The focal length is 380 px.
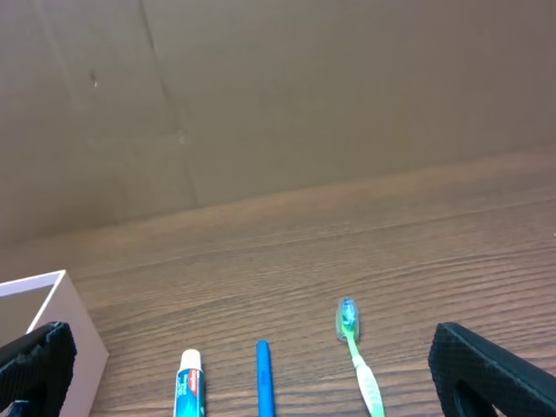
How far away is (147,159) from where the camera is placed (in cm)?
59.3

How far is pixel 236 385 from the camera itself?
30.5cm

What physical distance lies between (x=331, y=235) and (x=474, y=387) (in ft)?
1.342

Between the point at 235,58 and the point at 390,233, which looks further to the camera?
the point at 235,58

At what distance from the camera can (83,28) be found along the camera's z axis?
0.504 m

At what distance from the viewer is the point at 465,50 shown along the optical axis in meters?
0.570

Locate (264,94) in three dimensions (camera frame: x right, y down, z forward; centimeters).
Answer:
(-2.1, -17.3, 56.9)

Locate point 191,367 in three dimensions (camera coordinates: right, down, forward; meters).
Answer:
(-0.071, 0.131, 0.304)

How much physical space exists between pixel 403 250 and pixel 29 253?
1.882 feet

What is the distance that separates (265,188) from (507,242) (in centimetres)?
34.9

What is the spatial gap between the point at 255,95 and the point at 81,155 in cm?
29.4

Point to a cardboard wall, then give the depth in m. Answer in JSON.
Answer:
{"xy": [250, 104], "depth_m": 0.574}

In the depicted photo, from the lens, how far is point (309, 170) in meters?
0.629

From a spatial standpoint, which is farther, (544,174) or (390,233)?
(544,174)

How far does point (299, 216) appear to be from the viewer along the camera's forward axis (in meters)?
0.555

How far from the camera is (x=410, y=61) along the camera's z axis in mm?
570

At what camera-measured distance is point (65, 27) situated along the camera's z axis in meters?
0.501

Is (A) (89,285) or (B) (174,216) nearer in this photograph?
(A) (89,285)
